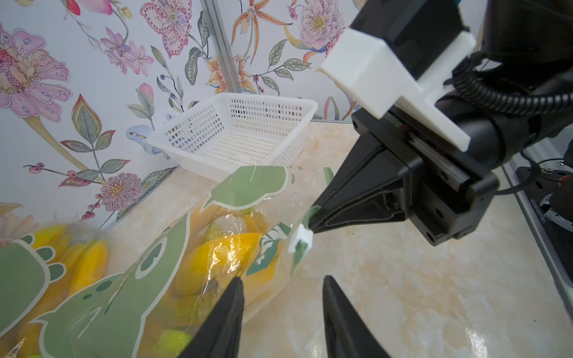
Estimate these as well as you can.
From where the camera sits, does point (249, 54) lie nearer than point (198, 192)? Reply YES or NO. NO
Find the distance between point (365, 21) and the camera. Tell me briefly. Roughly 8.4 centimetres.
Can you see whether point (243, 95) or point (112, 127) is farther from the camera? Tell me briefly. Point (243, 95) is more distant.
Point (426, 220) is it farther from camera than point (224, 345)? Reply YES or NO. YES
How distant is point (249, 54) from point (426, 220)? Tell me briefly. The distance is about 68.1 centimetres.
